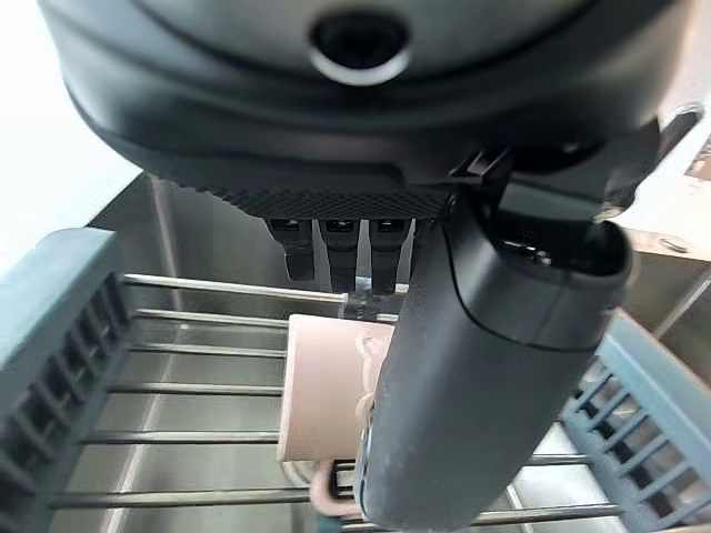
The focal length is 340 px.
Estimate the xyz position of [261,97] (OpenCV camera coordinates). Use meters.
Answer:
(-0.016, -0.026, 0.048)

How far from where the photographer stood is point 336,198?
0.08m

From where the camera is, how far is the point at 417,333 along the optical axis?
0.07 meters

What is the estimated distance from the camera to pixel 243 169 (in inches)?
2.38

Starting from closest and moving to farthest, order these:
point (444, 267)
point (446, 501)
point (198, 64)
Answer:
point (198, 64) < point (444, 267) < point (446, 501)

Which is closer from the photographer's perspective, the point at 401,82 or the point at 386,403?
the point at 401,82

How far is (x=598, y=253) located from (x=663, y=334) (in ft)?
2.05

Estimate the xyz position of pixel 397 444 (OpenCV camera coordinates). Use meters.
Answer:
(0.007, 0.044, 0.090)

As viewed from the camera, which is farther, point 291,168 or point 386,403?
point 386,403

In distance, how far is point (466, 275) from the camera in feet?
0.20

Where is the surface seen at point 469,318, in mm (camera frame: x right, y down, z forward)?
(18, 7, 62)

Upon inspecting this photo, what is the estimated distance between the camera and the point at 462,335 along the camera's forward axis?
6.5 cm

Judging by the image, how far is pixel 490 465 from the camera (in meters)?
0.08

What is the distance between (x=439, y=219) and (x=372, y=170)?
0.061 feet

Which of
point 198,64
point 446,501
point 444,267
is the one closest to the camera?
point 198,64

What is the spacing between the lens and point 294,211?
8.9 cm

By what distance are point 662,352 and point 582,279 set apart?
226mm

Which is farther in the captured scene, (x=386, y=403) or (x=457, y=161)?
(x=386, y=403)

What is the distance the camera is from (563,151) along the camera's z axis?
56mm

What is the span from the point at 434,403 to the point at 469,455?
1.8cm

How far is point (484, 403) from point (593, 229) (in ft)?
0.13

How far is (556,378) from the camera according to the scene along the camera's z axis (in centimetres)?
6.6

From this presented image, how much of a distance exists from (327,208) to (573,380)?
6.7cm
